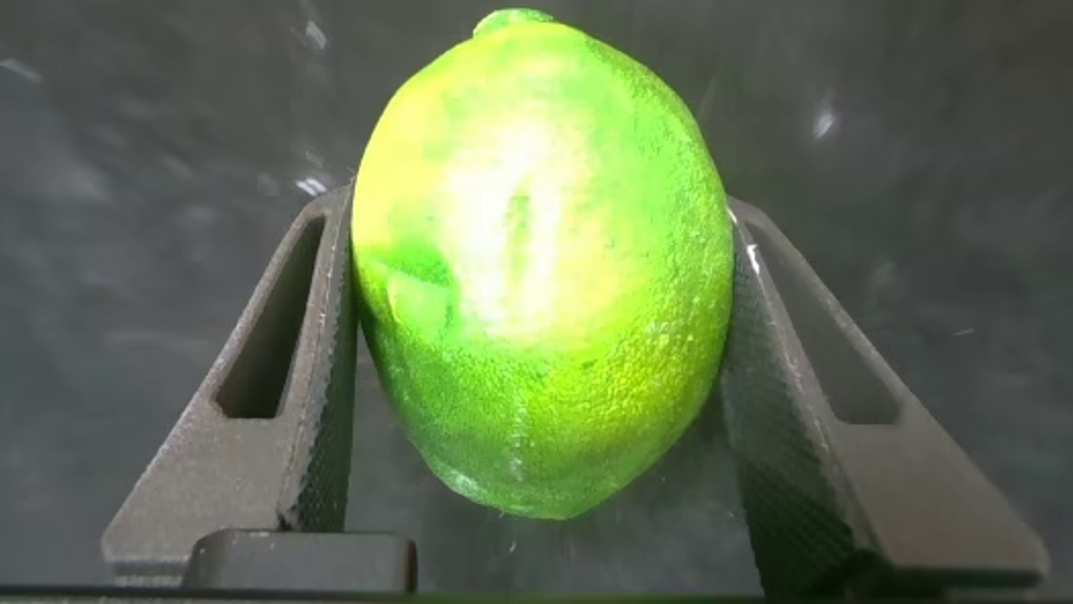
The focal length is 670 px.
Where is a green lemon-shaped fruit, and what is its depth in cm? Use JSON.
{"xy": [541, 223], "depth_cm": 8.5}
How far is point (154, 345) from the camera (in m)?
0.157
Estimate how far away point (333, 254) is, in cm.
10.3
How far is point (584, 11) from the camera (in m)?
0.153
